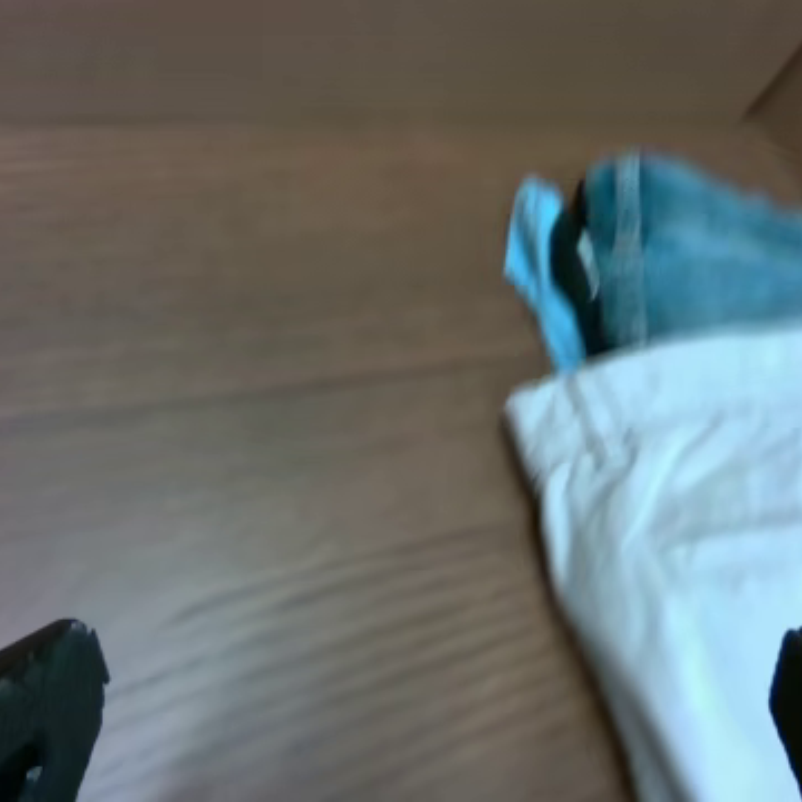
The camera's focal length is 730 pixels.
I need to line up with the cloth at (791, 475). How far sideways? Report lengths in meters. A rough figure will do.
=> 0.15m right to line up with the cloth at (791, 475).
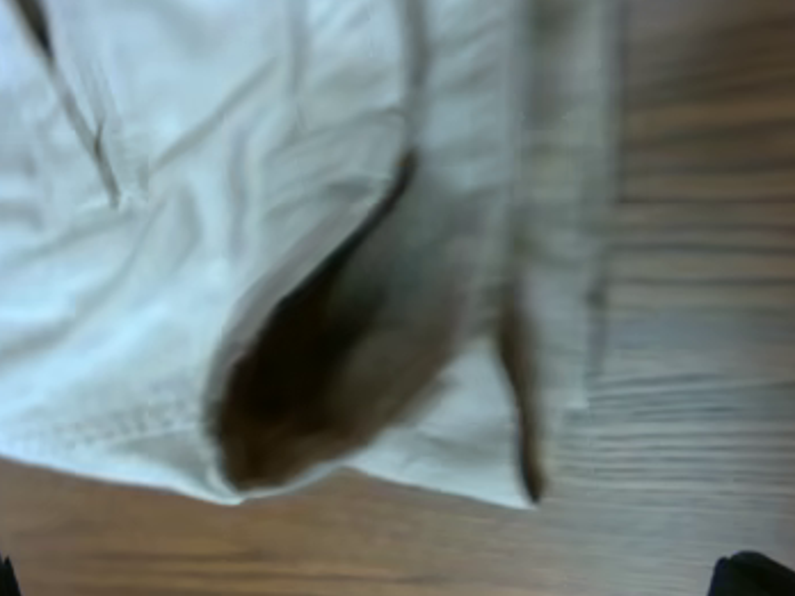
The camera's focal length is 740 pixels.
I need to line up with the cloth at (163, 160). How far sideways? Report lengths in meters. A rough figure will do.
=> 0.06m left to line up with the cloth.
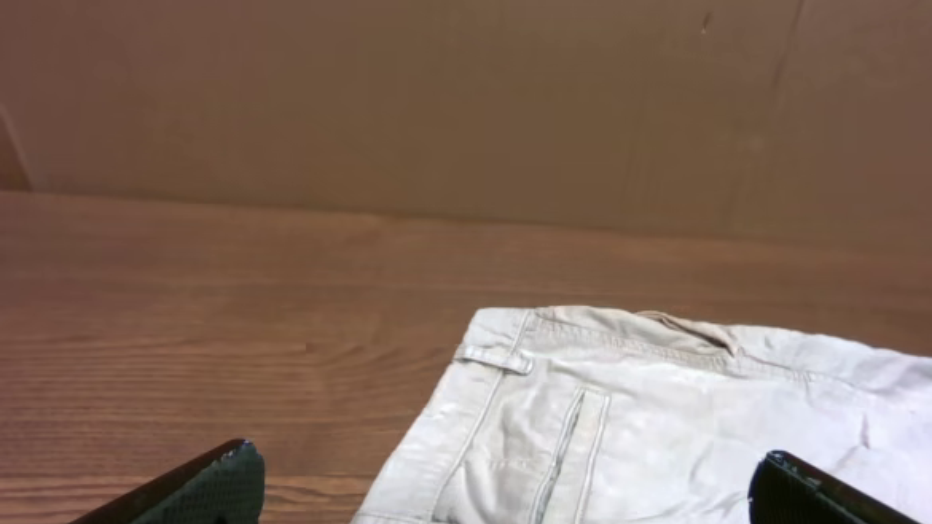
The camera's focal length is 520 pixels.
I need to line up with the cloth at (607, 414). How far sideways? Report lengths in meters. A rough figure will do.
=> 0.06m right to line up with the cloth.
